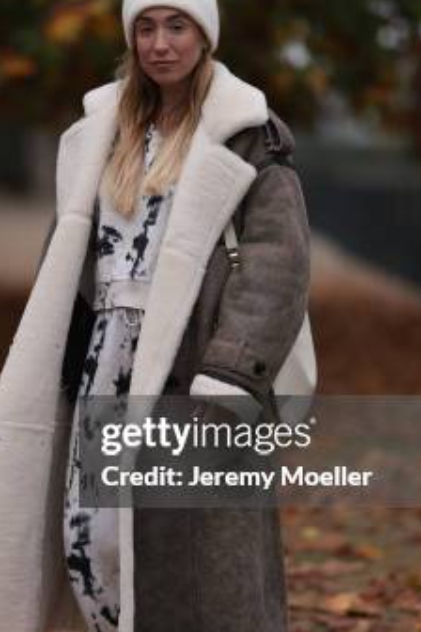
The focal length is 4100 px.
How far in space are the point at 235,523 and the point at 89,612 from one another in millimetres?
438

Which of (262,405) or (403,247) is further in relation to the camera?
(403,247)

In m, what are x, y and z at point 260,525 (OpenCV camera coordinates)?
(0.11, 0.47, 9.21)

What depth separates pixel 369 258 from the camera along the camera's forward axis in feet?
204

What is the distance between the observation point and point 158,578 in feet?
29.7

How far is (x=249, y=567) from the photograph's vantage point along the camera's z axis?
9.14m

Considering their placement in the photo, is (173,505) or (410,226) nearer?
(173,505)

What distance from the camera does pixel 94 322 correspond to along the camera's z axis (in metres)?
9.49

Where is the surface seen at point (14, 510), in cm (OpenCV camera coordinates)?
(-45, 44, 933)

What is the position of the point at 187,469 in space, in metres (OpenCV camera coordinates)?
(-0.05, 0.33, 8.96)

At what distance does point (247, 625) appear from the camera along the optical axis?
914 cm

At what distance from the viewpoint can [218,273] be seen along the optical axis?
29.8ft

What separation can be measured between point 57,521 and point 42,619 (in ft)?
0.79

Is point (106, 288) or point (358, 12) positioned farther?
point (358, 12)

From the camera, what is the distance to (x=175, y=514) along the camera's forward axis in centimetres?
905

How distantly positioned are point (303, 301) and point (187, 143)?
0.50 metres

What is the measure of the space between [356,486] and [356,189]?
51790 mm

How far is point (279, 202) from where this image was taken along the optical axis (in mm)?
9054

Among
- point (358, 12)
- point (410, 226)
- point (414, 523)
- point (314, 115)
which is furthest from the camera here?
point (410, 226)

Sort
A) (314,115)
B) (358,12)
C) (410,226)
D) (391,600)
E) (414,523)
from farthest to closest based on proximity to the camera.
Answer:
(410,226), (314,115), (358,12), (414,523), (391,600)

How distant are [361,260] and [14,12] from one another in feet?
138

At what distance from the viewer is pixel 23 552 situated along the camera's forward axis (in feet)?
30.6

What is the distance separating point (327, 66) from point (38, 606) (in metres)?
15.2
